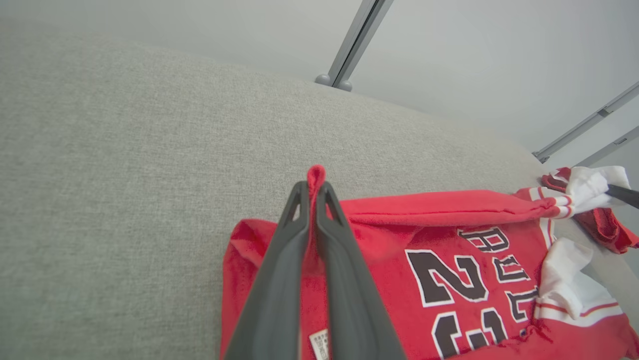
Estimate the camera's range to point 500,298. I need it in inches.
Its depth is about 8.4 inches.
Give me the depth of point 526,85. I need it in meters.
Around 0.808 meters.
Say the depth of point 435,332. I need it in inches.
Somewhere near 6.8 inches.
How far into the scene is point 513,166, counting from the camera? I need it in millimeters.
The camera is 425 millimeters from point 513,166.
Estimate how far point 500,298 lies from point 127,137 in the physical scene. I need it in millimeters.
I get 339 millimeters.
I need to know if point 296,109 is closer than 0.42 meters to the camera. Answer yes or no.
Yes.
